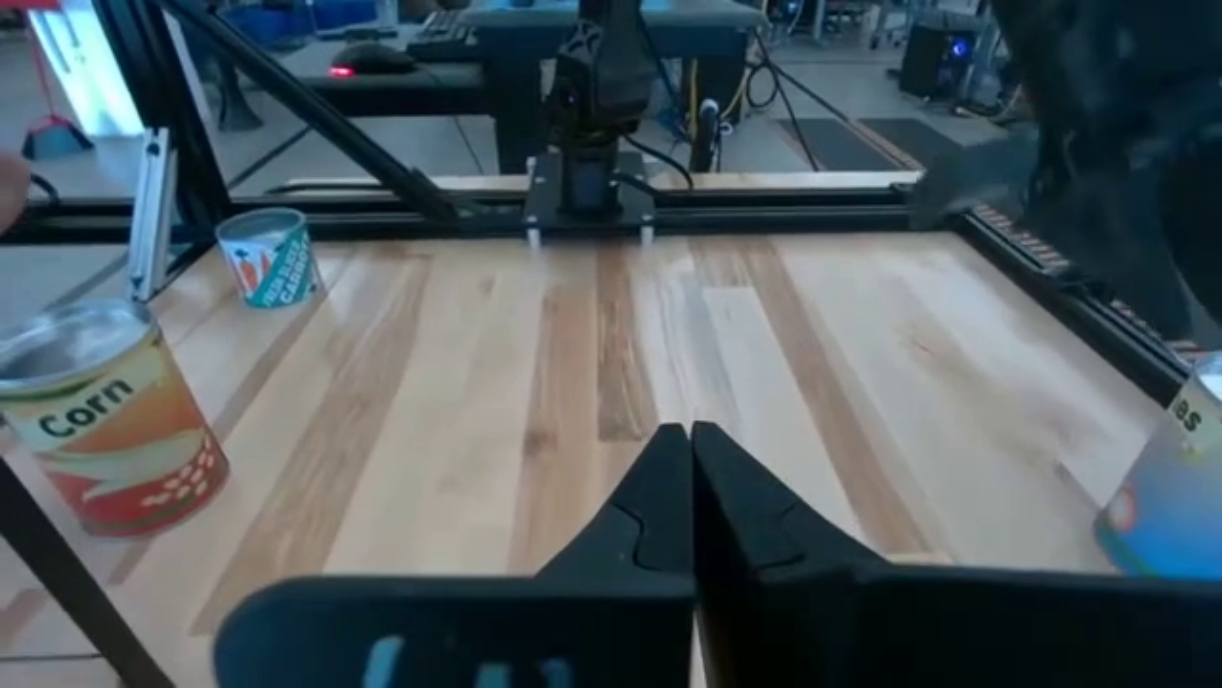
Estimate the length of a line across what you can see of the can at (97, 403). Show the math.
Real size ≈ 11.4 cm
Edge pixels: (50, 312), (161, 528)
Apparent size = √((161 - 50)² + (528 - 312)²) = 243 px
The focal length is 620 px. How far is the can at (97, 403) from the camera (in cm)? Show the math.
Distance from the camera = focal length · real size / apparent size = 620 · 11.4 / 243 = 29.1 cm
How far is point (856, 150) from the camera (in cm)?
331.7
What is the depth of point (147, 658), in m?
0.21
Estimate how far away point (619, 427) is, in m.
0.37
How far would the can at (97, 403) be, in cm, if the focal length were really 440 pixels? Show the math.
Distance from the camera = focal length · real size / apparent size = 440 · 11.4 / 243 = 20.6 cm
